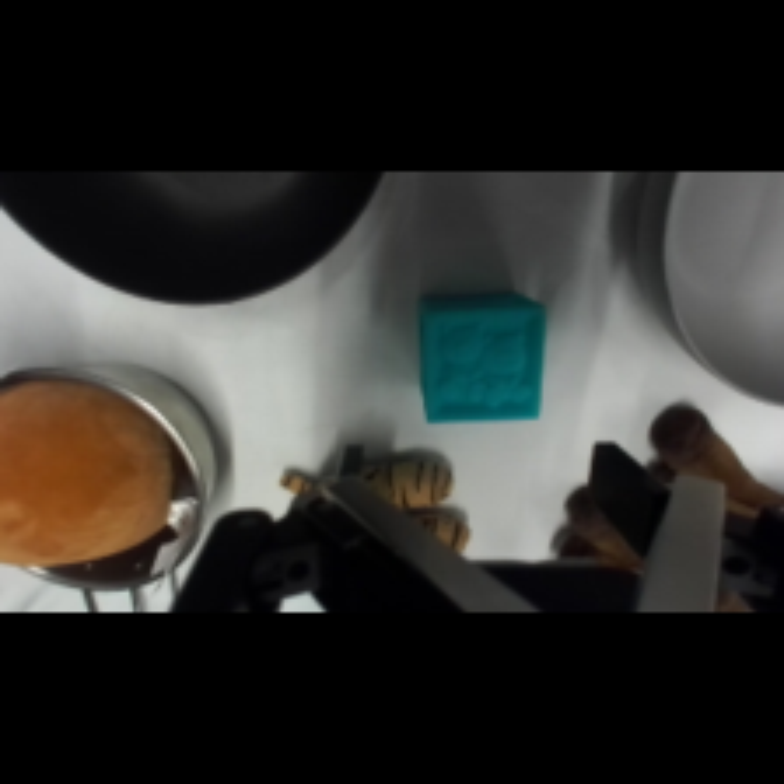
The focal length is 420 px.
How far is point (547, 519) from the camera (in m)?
0.288
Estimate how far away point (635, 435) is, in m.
0.268
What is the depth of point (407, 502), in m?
0.259
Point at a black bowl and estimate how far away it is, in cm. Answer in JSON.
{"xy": [187, 239], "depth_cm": 21.6}
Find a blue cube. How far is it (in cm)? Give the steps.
Pixel: (484, 358)
Endpoints: (421, 358), (544, 358)
Apparent span = 544 - 421 = 123 px
Real span ≈ 5.8 cm
Distance from the camera = focal length * real span / apparent span = 420 * 5.8 / 123 = 19.8 cm
